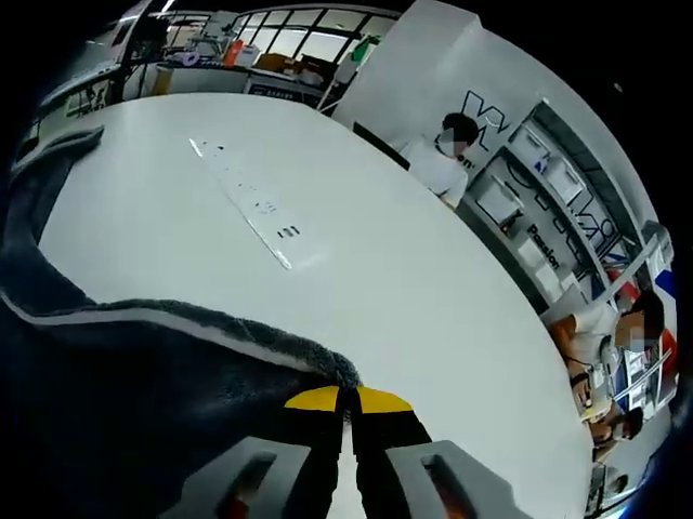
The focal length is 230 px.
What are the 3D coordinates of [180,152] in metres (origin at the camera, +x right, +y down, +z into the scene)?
(-0.239, -0.177, 0.222)

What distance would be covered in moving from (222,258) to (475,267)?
18.82 inches

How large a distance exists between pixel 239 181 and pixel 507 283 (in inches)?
26.10

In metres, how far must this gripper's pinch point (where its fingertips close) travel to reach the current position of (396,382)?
0.068

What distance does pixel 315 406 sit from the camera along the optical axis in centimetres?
8.0

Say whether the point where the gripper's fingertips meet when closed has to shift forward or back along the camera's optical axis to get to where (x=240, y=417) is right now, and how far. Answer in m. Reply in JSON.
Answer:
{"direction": "back", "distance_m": 0.027}

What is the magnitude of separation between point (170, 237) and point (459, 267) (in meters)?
0.437

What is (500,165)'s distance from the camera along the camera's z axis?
1.519 m

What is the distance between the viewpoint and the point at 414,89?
1622 millimetres

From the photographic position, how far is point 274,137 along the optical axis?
380 millimetres

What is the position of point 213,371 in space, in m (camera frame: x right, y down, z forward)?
(-0.079, 0.056, 0.109)

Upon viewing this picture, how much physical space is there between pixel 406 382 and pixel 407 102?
2.463 metres

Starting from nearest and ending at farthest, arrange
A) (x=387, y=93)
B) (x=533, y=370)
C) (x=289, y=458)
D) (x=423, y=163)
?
(x=289, y=458) → (x=533, y=370) → (x=423, y=163) → (x=387, y=93)

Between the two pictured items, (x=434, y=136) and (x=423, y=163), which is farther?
(x=434, y=136)

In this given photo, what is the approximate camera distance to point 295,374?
0.125 meters

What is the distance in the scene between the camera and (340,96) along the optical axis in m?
1.975

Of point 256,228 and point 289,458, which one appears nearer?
point 289,458

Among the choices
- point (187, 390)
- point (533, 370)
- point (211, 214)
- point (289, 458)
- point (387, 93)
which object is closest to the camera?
point (289, 458)

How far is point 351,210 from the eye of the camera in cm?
32.1

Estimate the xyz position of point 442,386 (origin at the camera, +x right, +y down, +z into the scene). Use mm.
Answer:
(94, 110, 197)

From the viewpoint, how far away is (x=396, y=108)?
1.806 meters

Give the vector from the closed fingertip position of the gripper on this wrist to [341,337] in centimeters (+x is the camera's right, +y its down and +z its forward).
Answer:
(-1.7, -0.6, 5.3)

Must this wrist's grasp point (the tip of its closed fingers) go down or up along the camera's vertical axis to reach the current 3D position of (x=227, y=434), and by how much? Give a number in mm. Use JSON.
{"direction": "down", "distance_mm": 32}

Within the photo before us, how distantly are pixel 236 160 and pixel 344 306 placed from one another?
259 mm

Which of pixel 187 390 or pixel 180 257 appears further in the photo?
pixel 180 257

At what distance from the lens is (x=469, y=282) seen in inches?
14.82

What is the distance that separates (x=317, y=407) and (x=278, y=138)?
0.469 meters
